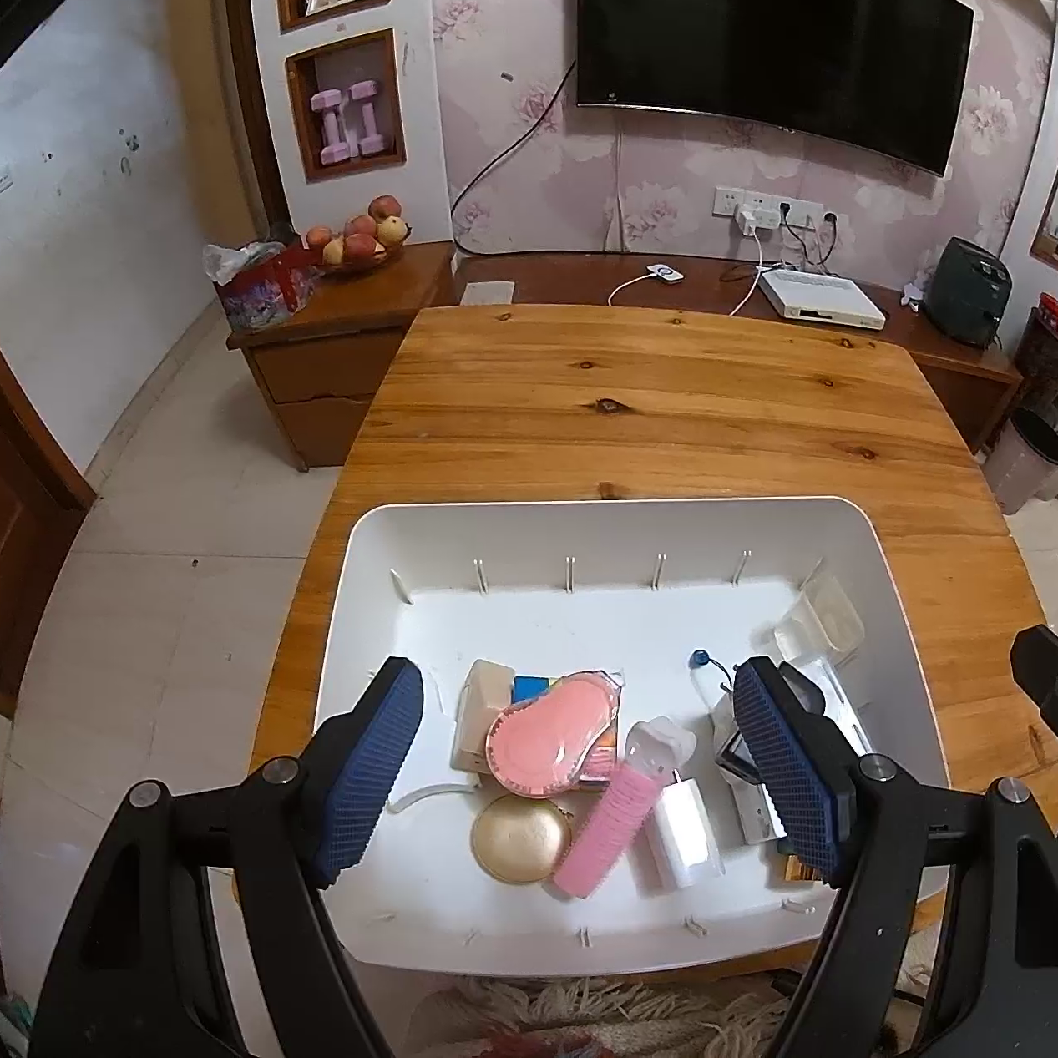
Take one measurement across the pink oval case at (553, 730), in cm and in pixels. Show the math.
Actual size ~ 4.2 cm
Endpoints: (512, 705), (589, 752)
Size in the image = sqrt((589 - 512)**2 + (752 - 705)**2) = 90 px
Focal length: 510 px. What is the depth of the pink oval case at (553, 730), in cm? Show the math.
Distance = focal length * actual size / size in the image = 510 * 4.2 / 90 = 23.8 cm
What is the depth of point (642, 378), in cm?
50.0
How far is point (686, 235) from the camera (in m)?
1.280
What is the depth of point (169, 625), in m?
1.021
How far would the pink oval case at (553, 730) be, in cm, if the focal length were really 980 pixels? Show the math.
Distance = focal length * actual size / size in the image = 980 * 4.2 / 90 = 45.7 cm
